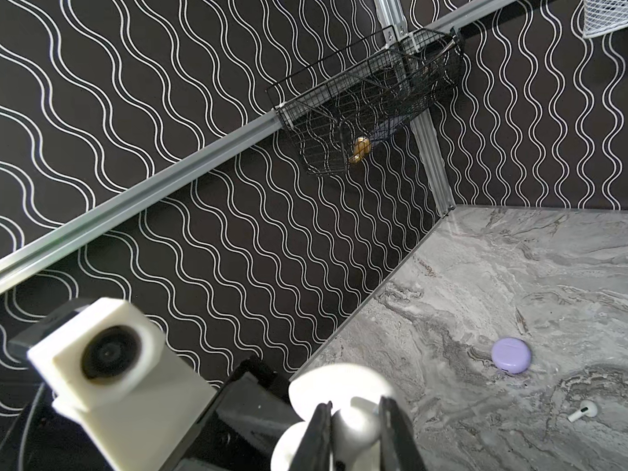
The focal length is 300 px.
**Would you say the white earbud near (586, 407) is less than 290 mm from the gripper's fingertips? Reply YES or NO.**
NO

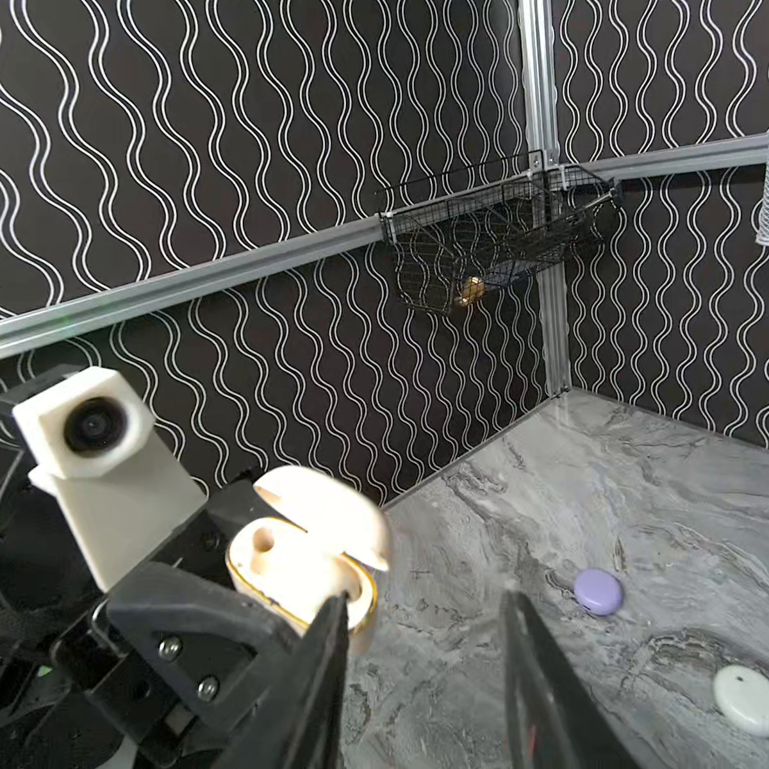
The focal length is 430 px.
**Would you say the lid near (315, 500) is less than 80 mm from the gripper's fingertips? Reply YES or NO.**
YES

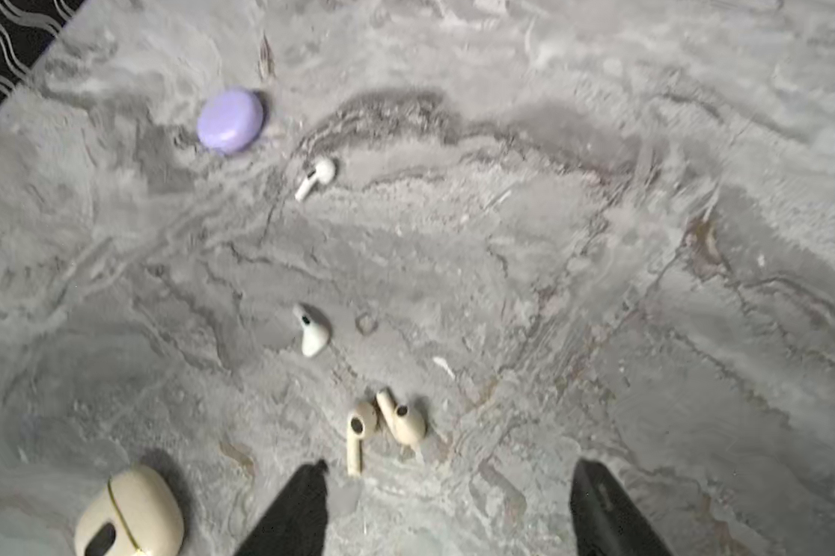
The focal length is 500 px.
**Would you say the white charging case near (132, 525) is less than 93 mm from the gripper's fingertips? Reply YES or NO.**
NO

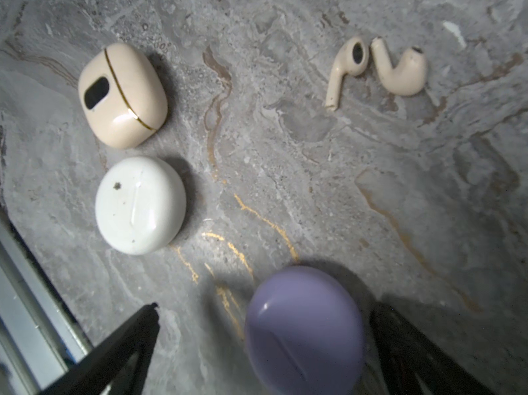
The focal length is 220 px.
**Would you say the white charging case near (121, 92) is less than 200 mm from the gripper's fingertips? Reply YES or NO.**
YES

